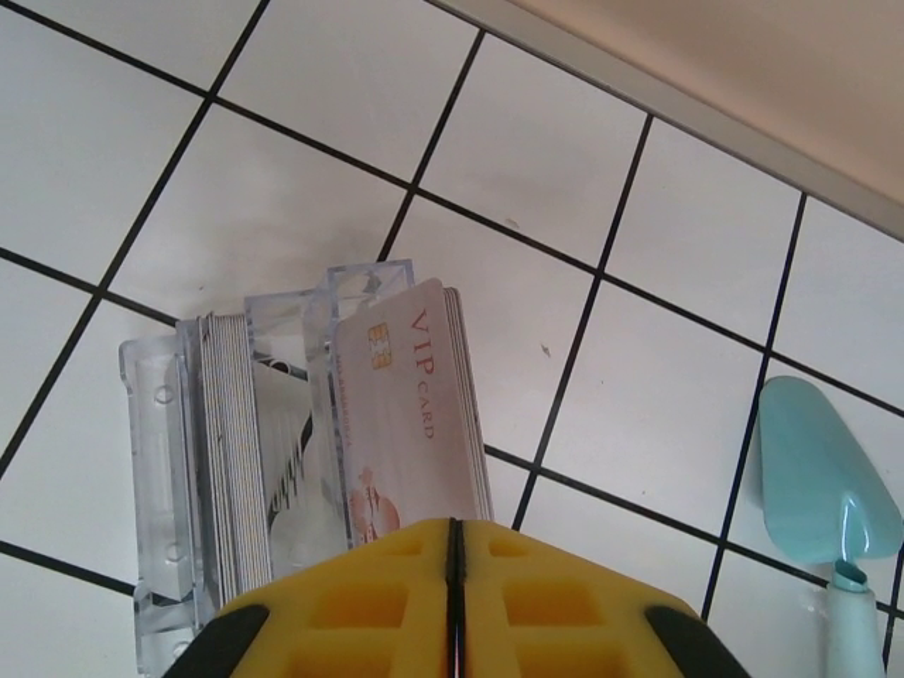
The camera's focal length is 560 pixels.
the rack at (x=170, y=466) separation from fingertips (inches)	7
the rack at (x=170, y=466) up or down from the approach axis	down
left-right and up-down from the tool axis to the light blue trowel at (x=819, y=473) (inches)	right by 7; down by 4
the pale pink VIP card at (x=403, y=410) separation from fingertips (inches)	2
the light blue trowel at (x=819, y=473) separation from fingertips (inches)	9
